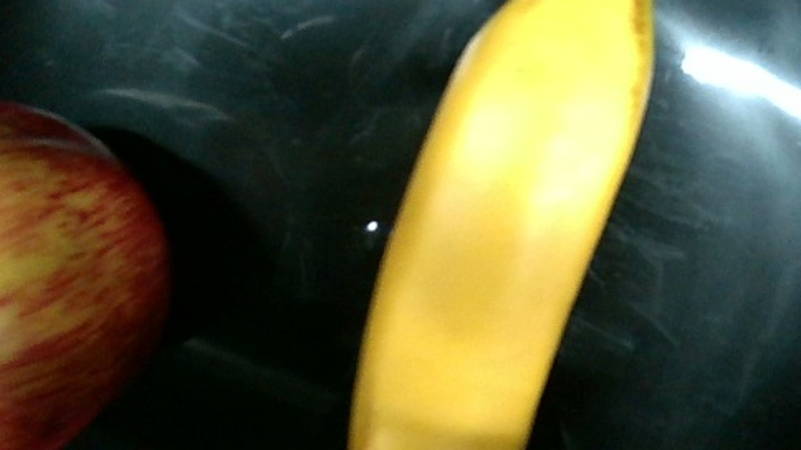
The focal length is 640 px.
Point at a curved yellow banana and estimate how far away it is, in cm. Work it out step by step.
Position in the image: (527, 149)
Edge pixels: (387, 247), (575, 295)
Size in pixels = sqrt((575 - 387)**2 + (295 - 247)**2) = 194 px
Real size ~ 3.3 cm
Depth = focal length * real size / size in pixels = 640 * 3.3 / 194 = 10.9 cm
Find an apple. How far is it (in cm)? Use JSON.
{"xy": [60, 253], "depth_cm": 10.2}
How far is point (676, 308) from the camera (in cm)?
14.6
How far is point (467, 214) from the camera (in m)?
0.102
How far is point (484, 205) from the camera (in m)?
0.102
